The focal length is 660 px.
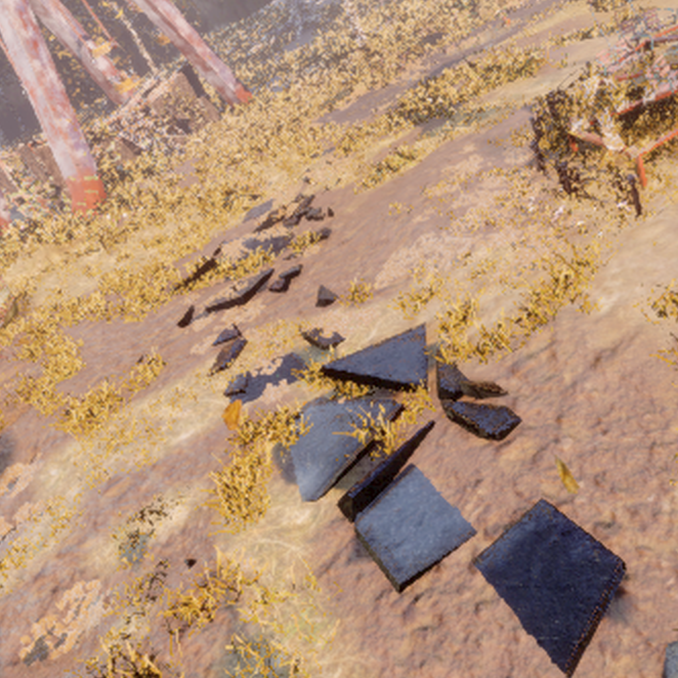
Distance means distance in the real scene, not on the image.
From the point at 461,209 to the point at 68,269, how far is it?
18.4 meters

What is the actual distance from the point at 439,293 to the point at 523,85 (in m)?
14.2

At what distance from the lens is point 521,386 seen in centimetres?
888

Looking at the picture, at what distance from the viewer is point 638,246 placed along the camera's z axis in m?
9.97

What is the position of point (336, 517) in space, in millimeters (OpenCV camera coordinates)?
(10, 2303, 8383)

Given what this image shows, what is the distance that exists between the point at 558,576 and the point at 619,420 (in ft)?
7.66

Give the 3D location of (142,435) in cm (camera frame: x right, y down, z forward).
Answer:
(-357, 185, 1295)

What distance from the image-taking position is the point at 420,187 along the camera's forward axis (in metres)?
16.9

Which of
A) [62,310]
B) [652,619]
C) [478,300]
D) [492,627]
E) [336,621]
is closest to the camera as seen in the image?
[652,619]

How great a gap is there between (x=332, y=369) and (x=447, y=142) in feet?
40.3

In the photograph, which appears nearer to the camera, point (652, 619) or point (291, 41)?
point (652, 619)

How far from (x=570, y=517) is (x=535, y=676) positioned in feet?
5.95

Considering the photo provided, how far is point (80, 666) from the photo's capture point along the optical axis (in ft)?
28.2

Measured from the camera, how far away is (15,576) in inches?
424

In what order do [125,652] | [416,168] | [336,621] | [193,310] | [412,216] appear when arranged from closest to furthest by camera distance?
[336,621] → [125,652] → [412,216] → [193,310] → [416,168]

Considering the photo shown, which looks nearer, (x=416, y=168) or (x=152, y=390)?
(x=152, y=390)

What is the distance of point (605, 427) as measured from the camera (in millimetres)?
7463

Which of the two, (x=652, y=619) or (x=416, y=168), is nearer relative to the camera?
(x=652, y=619)

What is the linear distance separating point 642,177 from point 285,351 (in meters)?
7.44

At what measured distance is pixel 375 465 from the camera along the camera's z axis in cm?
890

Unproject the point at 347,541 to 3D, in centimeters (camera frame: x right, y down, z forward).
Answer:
(13, 248, 791)

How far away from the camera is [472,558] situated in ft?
22.2

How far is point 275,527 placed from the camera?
8.80m
